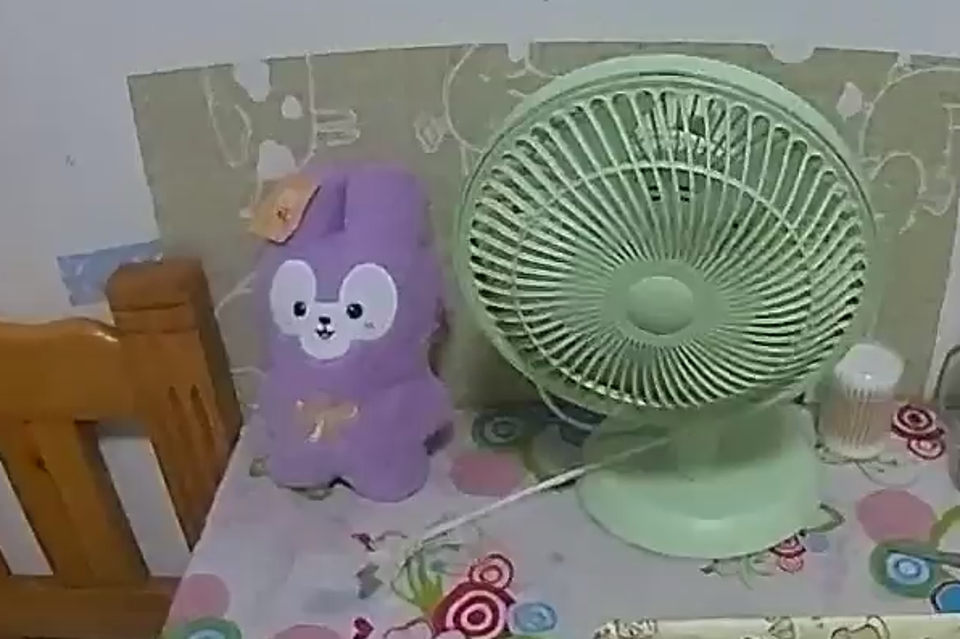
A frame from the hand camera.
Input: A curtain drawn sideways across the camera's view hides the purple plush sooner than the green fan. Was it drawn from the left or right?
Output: left
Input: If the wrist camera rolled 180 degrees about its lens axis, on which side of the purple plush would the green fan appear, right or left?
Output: left
